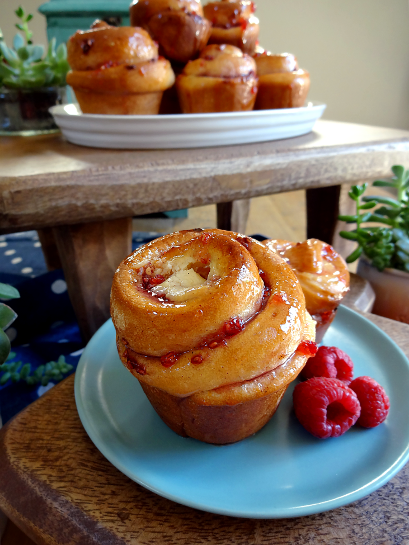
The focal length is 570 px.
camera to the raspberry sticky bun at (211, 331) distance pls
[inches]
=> It's roughly 7.6 in from the lens.
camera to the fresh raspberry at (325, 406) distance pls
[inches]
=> It's roughly 8.2 in from the lens.
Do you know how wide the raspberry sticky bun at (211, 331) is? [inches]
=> Approximately 2.9 in.
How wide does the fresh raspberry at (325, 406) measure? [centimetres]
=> Best guess: 2.2 cm.
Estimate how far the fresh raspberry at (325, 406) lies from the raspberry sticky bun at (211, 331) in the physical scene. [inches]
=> Just about 2.1 in.
